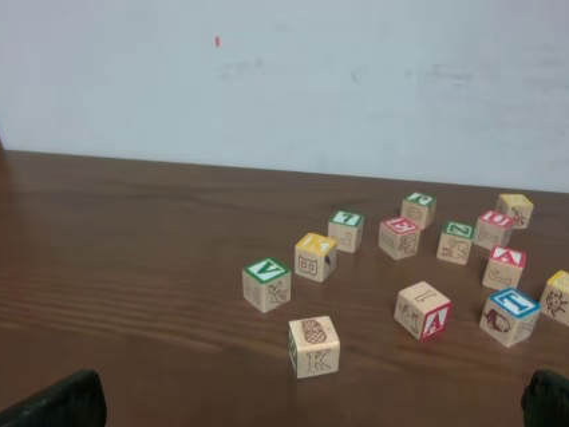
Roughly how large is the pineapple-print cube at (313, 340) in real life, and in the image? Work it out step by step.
Real size ≈ 3.8 cm
Opposite edges: (310, 319), (318, 373)
Size in pixels = √((318 − 310)² + (373 − 319)²) = 55 px
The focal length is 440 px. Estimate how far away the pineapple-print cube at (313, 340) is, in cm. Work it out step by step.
Depth = focal length × real size ÷ size in pixels = 440 × 3.8 ÷ 55 = 30.4 cm
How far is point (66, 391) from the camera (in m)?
0.08
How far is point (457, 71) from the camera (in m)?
0.54
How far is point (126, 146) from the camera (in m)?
0.64
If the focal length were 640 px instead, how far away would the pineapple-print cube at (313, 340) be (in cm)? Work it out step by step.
Depth = focal length × real size ÷ size in pixels = 640 × 3.8 ÷ 55 = 44.2 cm
